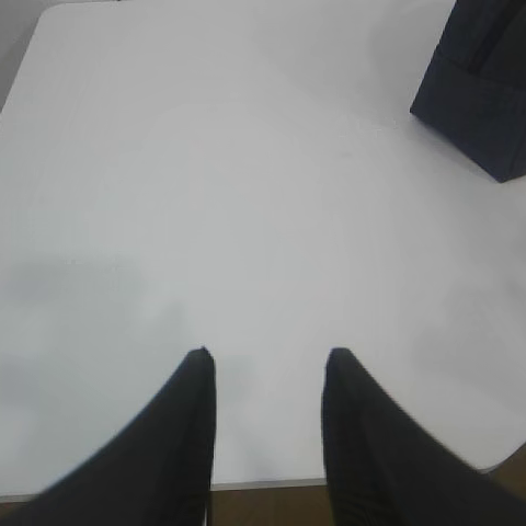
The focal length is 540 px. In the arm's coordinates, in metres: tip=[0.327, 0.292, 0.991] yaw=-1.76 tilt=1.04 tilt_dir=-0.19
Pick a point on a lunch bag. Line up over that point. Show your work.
Lunch bag: at (515, 100)
Spot straight below the gripper: below the picture
Offset right in the picture ≈ 0.201 m
Offset up in the picture ≈ 0.318 m
Picture right, in the arm's axes = (cos(yaw), sin(yaw)) = (cos(-1.76), sin(-1.76)) = (-0.188, -0.982)
Picture up, in the arm's axes = (-sin(yaw), cos(yaw)) = (0.982, -0.188)
Move = offset right × picture right + offset up × picture up = 0.201 × (-0.188, -0.982) + 0.318 × (0.982, -0.188) = (0.274, -0.257) m
Goal = tip + move = (0.327, 0.292) + (0.274, -0.257) = (0.601, 0.035) m
Length of the move = √(0.274² + (-0.257)²) = 0.376 m
Lined up before moving (within 0.02 m)? 0.376 ≥ 0.02, so no
